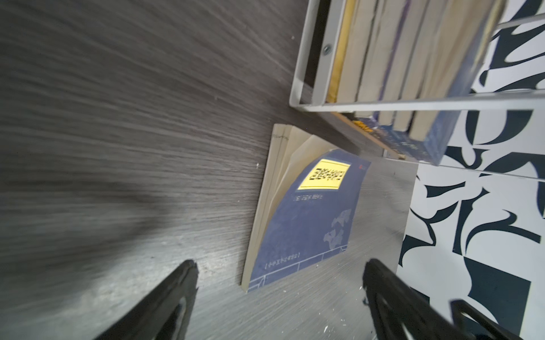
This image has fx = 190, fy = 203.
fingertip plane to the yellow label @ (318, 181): 3 inches
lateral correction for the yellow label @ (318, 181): Right
